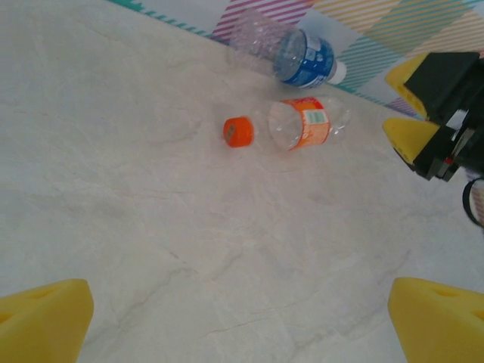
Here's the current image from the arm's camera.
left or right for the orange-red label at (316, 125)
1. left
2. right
2
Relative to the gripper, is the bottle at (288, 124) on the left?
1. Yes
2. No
2
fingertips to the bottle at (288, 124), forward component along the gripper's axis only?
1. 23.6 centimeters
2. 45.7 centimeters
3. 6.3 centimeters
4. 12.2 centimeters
1
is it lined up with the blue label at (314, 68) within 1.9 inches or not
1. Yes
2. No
2
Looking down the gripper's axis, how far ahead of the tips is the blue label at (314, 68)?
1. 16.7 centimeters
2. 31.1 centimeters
2
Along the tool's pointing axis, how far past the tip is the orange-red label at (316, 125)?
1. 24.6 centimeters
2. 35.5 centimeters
1
